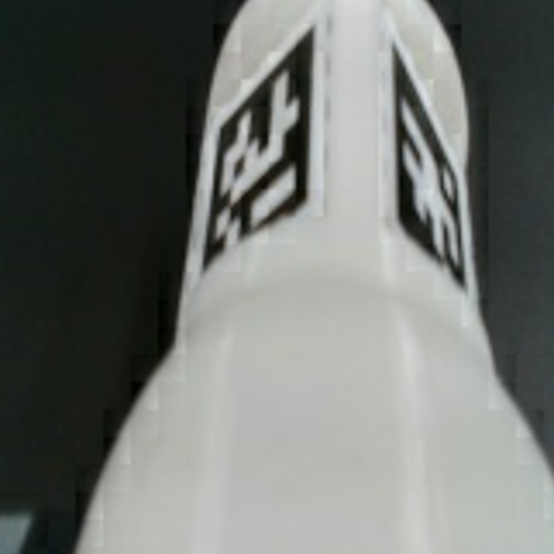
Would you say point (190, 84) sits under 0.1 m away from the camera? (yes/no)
no
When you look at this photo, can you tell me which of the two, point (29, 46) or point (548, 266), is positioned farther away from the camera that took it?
Point (29, 46) is the farther one.
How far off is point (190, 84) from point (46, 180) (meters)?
The distance is about 0.036 m.
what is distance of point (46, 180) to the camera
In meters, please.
Roughly 0.124 m from the viewpoint.
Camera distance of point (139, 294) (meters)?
0.115 m from the camera.
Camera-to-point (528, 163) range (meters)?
About 0.122 m from the camera.
